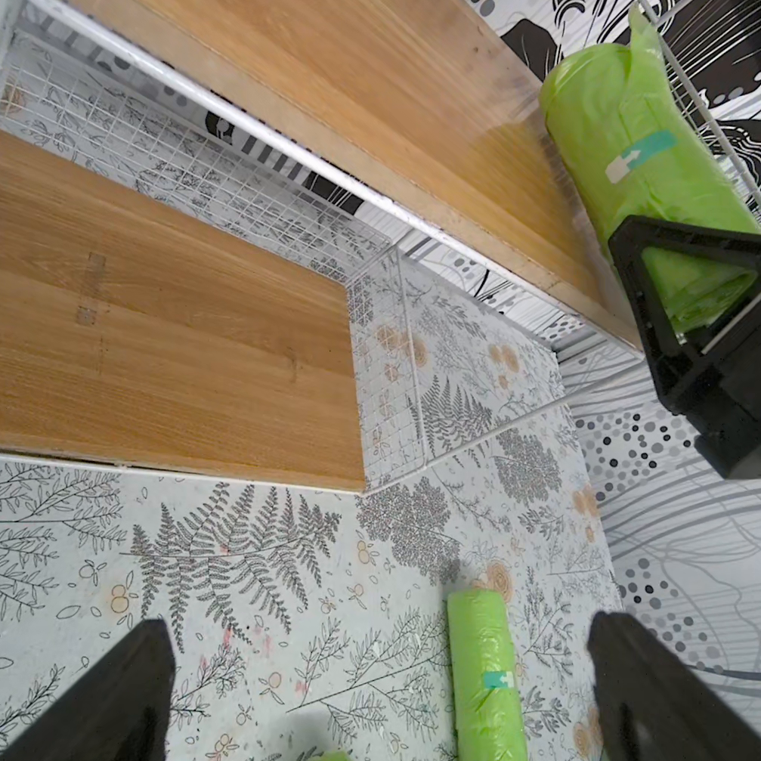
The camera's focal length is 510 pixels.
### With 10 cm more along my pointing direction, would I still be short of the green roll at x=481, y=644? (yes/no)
yes

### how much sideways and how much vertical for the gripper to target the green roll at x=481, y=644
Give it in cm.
right 8.4 cm; down 29.4 cm

